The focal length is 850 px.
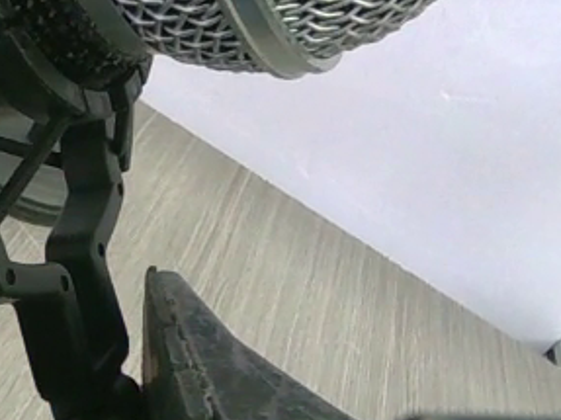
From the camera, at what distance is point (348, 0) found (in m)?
0.099

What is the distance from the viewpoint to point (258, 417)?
0.275 ft

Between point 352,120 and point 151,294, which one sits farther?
point 352,120

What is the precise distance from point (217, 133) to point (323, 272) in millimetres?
149

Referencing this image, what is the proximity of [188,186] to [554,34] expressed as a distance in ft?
0.903

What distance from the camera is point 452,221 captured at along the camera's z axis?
715 millimetres

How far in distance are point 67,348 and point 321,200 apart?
0.588 m

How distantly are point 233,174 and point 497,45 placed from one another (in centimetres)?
21.0

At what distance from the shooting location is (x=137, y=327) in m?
0.472

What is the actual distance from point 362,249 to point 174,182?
170mm

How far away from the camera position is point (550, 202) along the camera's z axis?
0.699 meters

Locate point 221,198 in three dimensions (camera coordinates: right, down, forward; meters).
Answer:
(-0.045, -0.009, 0.638)

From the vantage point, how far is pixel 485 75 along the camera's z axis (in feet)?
2.180

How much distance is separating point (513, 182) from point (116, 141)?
1.926ft

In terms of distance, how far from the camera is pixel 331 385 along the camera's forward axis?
0.537 metres

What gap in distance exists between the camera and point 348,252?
2.244 feet

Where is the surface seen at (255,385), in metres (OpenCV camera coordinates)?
(-0.003, 0.019, 0.094)

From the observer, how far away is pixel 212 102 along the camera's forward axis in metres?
0.696

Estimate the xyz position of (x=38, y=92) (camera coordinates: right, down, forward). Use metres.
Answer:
(-0.031, -0.015, 0.105)
